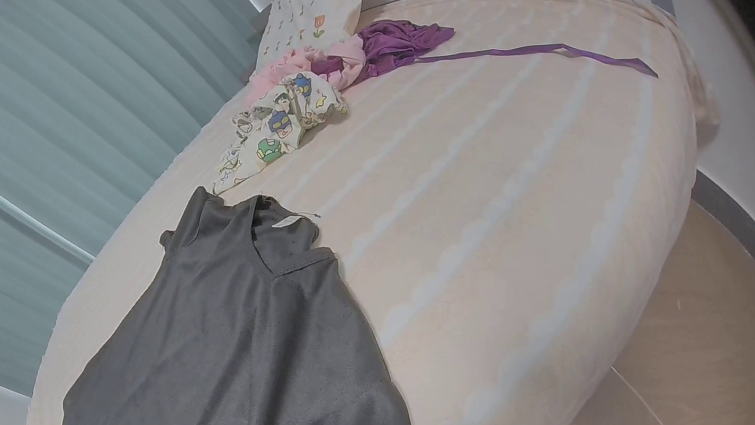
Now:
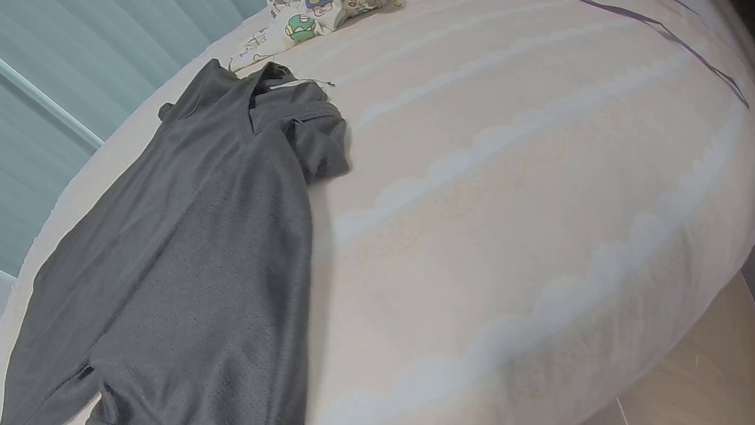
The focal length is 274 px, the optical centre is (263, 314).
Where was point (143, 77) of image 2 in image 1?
[118, 190]
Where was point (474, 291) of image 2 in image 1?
[458, 377]
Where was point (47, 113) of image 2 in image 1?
[35, 234]
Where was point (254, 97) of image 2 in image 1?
[254, 229]
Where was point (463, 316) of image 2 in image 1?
[455, 394]
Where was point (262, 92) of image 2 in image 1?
[259, 223]
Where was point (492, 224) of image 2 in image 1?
[460, 329]
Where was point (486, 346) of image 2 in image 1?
[473, 408]
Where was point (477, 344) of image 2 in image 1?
[467, 408]
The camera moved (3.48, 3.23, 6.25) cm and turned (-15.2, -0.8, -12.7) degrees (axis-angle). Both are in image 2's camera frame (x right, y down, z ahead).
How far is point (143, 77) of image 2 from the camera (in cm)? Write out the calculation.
Same point in image 1: (118, 190)
Lens distortion: too large to triangulate
Depth ≈ 112.1 cm
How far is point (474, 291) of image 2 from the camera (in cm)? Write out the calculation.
Same point in image 1: (458, 377)
Lens distortion: too large to triangulate
Depth ≈ 8.3 cm
